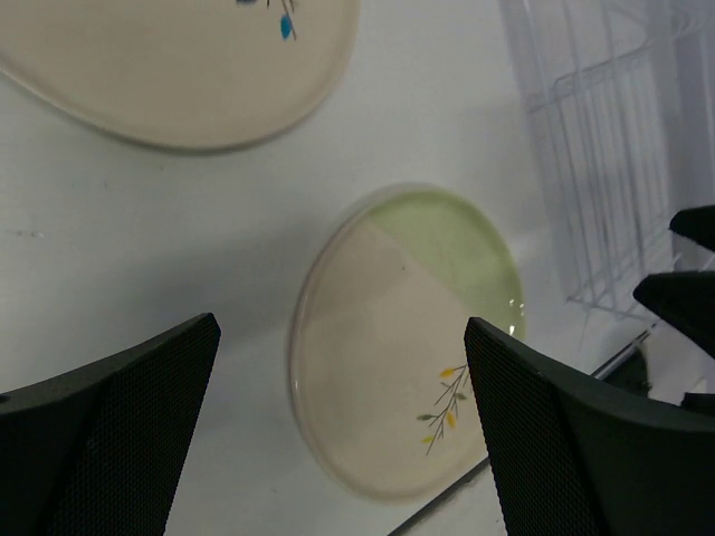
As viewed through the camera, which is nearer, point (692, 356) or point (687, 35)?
point (687, 35)

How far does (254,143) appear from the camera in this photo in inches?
8.89

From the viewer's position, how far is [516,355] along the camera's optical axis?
0.105 meters

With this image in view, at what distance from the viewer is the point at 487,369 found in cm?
12.4

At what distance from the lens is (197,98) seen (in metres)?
0.208

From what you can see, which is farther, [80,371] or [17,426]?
[80,371]

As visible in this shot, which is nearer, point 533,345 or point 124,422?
point 124,422

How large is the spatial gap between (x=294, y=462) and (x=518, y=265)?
238 mm

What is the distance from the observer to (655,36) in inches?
19.89

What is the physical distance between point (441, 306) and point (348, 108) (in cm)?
14.8

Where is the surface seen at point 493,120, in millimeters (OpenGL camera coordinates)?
(107, 117, -338)

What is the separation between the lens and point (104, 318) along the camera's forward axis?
19.0 centimetres

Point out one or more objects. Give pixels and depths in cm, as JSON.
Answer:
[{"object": "green plate", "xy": [402, 335], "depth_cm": 29.2}]

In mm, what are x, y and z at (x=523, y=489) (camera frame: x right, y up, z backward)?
(37, -49, -97)

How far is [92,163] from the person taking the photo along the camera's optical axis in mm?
184

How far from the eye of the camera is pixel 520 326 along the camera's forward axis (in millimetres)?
366

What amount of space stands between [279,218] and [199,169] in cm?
4.8

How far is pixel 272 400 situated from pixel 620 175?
43.9 centimetres
